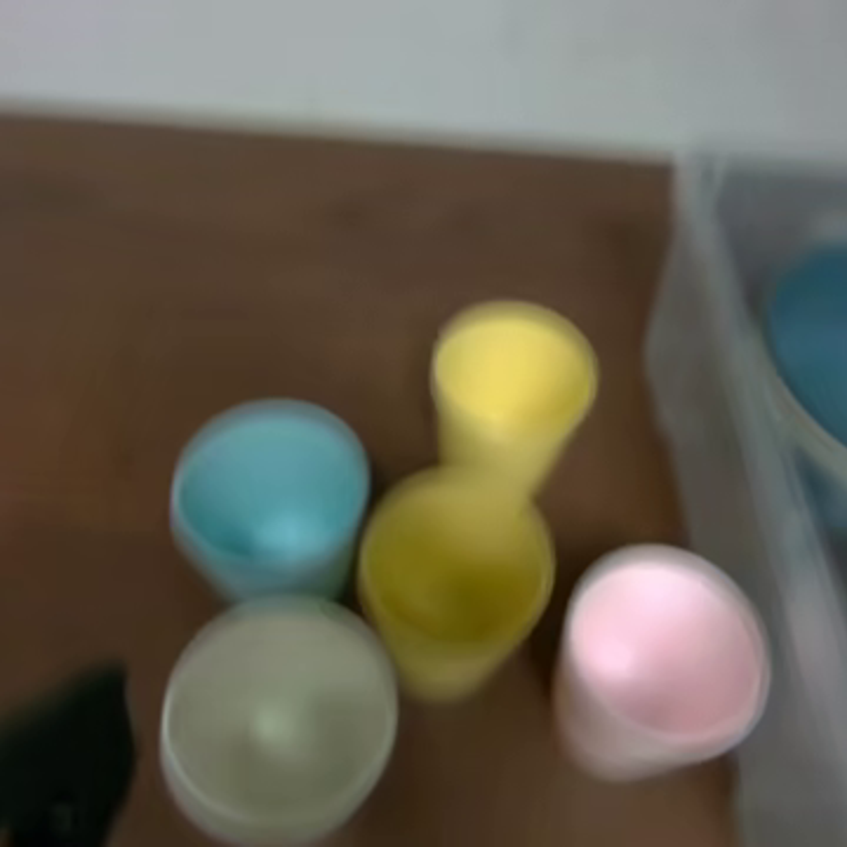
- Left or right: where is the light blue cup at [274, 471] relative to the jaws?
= left
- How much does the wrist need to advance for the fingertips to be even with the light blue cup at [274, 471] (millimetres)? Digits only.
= 232
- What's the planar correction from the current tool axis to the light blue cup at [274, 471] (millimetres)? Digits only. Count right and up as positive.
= -94, -100
